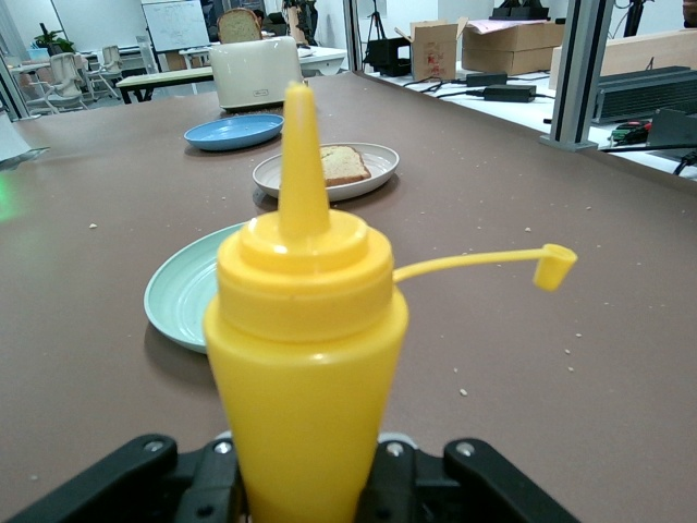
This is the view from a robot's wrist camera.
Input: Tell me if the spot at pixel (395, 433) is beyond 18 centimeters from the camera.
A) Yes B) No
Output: A) Yes
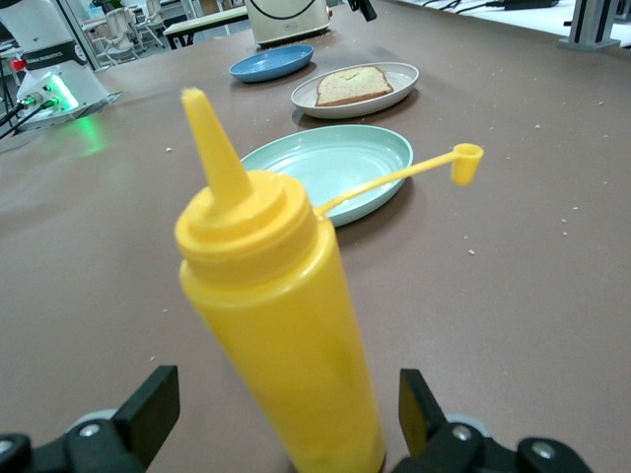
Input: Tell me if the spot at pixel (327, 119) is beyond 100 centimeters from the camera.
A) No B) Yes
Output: A) No
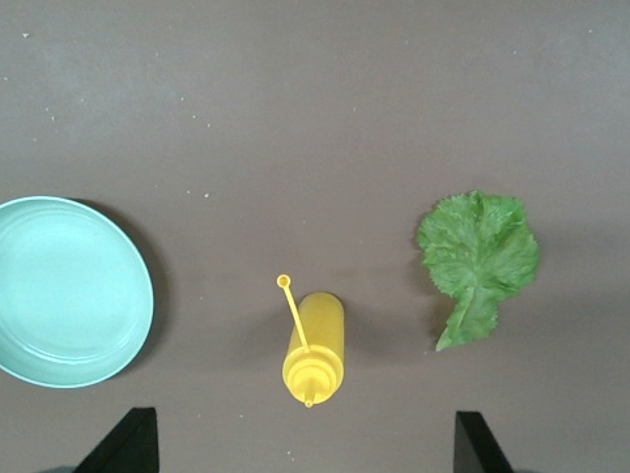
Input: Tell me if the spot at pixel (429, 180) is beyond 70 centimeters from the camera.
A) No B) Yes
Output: A) No
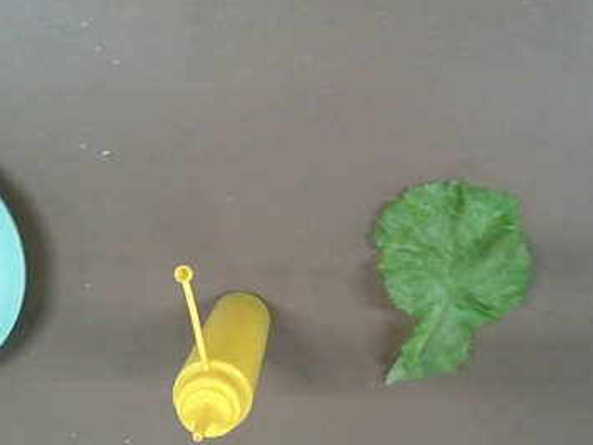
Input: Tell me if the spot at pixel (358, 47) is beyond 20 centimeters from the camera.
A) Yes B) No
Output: A) Yes
